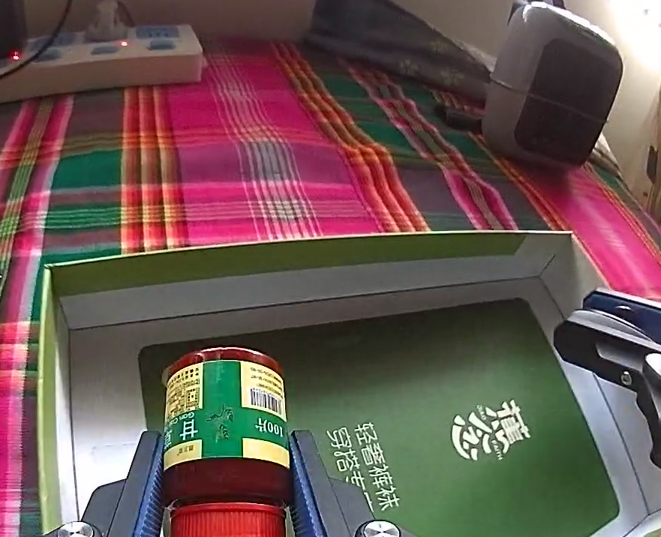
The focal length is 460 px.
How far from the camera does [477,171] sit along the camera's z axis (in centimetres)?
32.1

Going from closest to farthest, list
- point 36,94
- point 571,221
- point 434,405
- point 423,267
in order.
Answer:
point 434,405 → point 423,267 → point 36,94 → point 571,221

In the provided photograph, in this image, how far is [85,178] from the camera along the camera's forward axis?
21.0 cm

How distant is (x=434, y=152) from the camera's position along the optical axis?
1.055 ft

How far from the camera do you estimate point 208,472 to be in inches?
3.43

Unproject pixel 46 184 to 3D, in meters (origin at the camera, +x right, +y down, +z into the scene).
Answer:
(-0.141, -0.047, 0.201)

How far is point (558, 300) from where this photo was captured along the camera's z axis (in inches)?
9.13

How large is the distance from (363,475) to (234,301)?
0.077 meters

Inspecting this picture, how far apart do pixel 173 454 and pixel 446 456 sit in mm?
105

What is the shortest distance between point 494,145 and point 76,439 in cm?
34.8

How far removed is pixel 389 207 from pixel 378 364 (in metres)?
0.106

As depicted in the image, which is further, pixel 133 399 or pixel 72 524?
pixel 133 399

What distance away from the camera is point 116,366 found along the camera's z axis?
0.145 meters

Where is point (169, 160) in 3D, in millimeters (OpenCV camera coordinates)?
(-84, -60, 234)

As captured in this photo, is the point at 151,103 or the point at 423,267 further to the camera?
the point at 151,103

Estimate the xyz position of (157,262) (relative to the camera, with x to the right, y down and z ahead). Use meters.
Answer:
(-0.055, -0.003, 0.142)

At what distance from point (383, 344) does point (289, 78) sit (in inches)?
10.13

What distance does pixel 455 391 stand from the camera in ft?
0.581

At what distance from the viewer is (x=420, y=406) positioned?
0.167 m

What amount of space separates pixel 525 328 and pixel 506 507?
0.300ft

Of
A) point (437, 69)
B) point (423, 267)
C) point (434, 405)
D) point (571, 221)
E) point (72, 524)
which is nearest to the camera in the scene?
point (72, 524)

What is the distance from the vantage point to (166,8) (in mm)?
355
